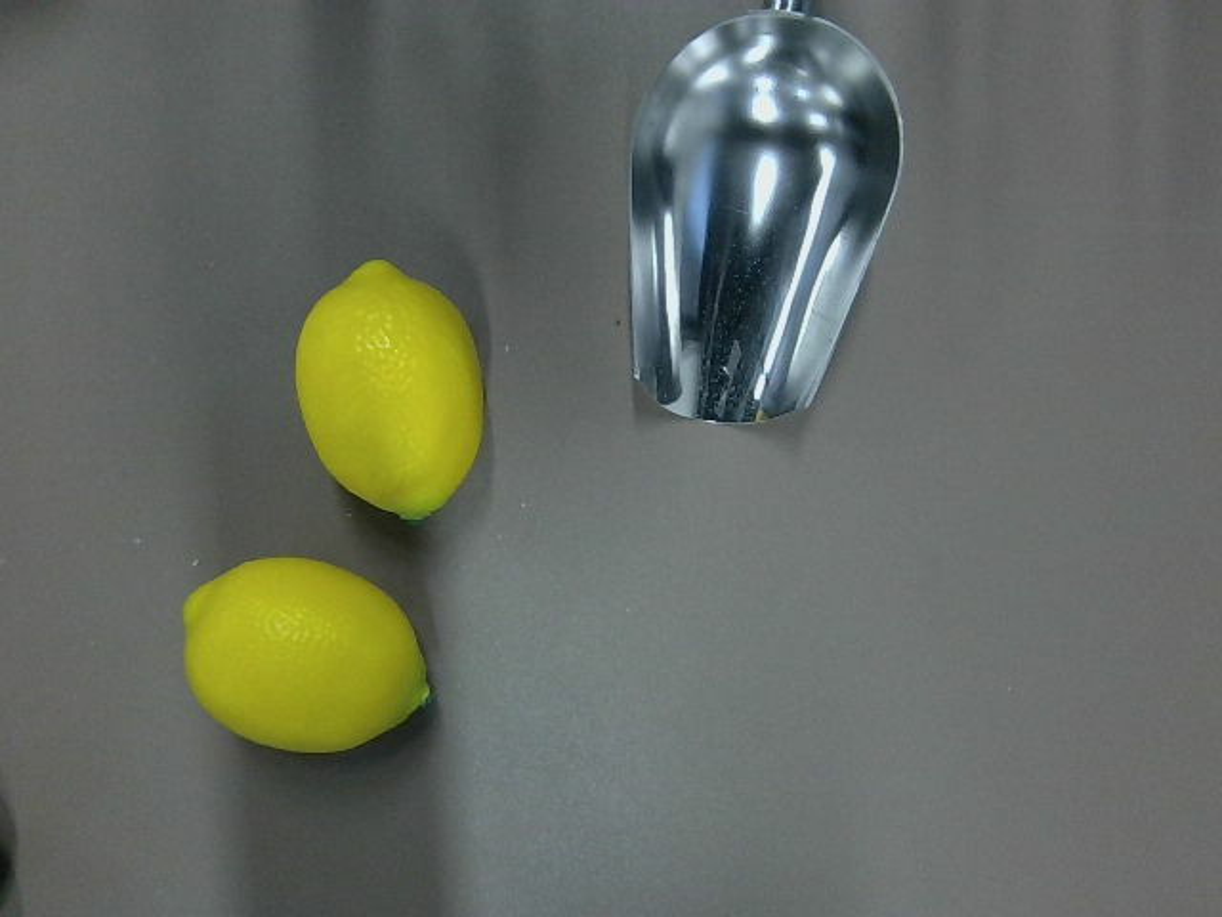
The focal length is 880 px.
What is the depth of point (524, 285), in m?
0.359
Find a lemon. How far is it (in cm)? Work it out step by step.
Location: (302, 654)
Opposite edges: (186, 655), (421, 655)
Apparent size = 421 − 186 = 235 px
True size ≈ 8.2 cm
Depth = focal length × true size ÷ apparent size = 880 × 8.2 ÷ 235 = 30.7 cm
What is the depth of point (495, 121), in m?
0.353
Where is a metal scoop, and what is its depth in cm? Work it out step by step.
Location: (770, 134)
Opposite edges: (633, 207), (885, 214)
Apparent size = √((885 − 633)² + (214 − 207)²) = 252 px
True size ≈ 9.3 cm
Depth = focal length × true size ÷ apparent size = 880 × 9.3 ÷ 252 = 32.5 cm
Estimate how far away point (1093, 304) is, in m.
0.366
